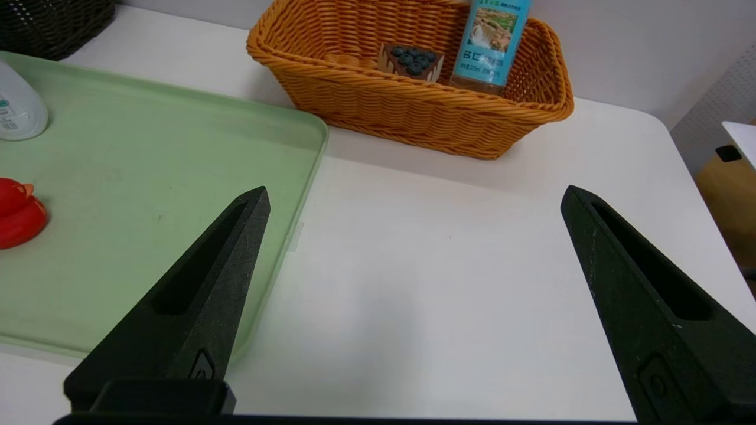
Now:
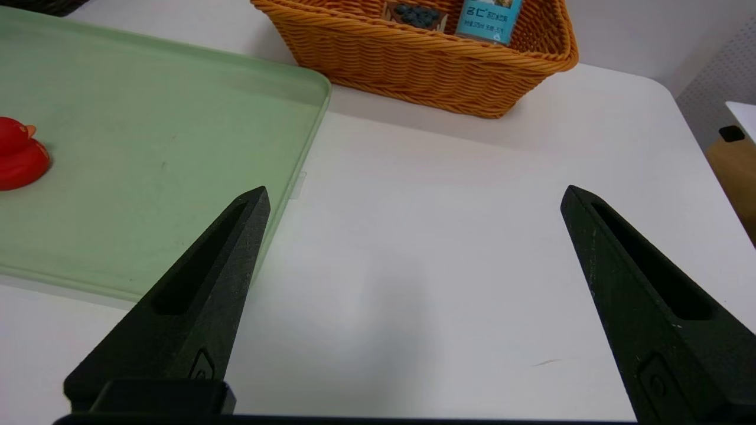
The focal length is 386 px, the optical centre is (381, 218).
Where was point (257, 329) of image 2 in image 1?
[254, 396]
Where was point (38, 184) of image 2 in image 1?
[35, 242]
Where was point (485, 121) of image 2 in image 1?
[482, 162]
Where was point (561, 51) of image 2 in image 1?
[556, 99]
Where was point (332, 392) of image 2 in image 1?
out of view
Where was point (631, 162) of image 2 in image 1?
[628, 203]
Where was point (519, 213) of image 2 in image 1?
[516, 261]
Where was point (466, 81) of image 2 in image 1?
[462, 127]
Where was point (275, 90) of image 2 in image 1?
[273, 134]
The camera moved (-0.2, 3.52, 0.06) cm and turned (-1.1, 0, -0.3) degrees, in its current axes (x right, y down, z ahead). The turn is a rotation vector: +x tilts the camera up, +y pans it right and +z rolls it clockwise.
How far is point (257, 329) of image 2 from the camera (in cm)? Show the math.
Match in image 1: (254, 396)
Lens distortion: small
Corrected for the turn = (254, 396) rotated by (1.1, 0, 0.3) degrees = (254, 386)
Parallax in y = 386 − 329 = 57 px
Pixels from centre = 386 − 218 = 168 px
Depth = (focal length × move down − pixels from centre × move ahead) ÷ parallax = (386 × 3.52 − 168 × 0.06) ÷ 57 = (1358.72 − 10.08) ÷ 57 = 1348.64 ÷ 57 = 23.7 cm
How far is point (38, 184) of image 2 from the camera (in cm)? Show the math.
Match in image 1: (35, 242)
Lens distortion: small
Corrected for the turn = (35, 242) rotated by (1.1, 0, 0.3) degrees = (35, 233)
Parallax in y = 233 − 184 = 49 px
Pixels from centre = 233 − 218 = 15 px
Depth = (focal length × move down − pixels from centre × move ahead) ÷ parallax = (386 × 3.52 − 15 × 0.06) ÷ 49 = (1358.72 − 0.9) ÷ 49 = 1357.82 ÷ 49 = 27.7 cm
